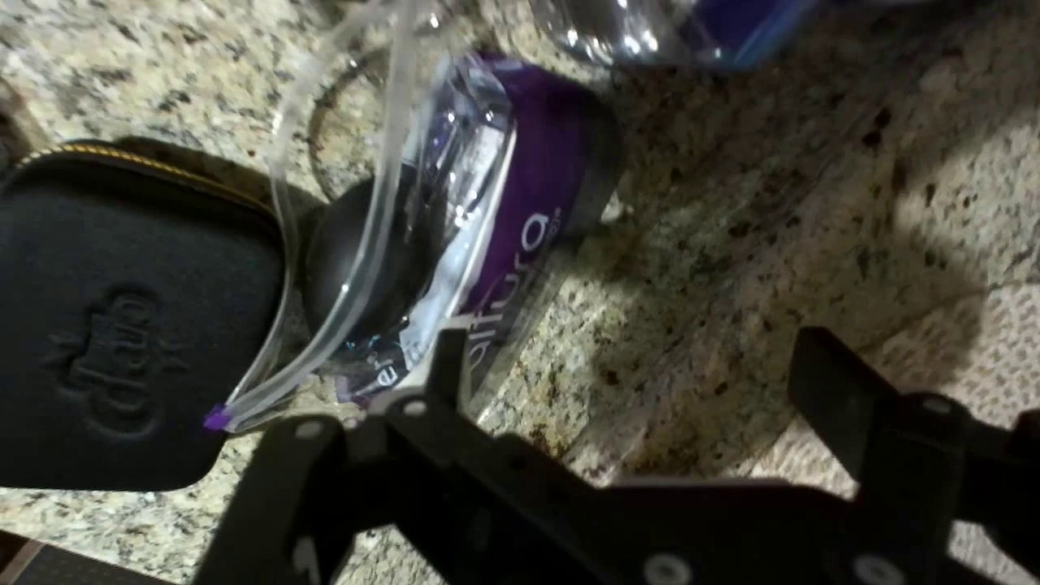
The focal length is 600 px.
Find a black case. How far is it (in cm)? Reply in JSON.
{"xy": [142, 265], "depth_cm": 22.0}
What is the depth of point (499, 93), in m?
0.256
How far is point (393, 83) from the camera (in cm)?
28.3
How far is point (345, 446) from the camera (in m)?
0.109
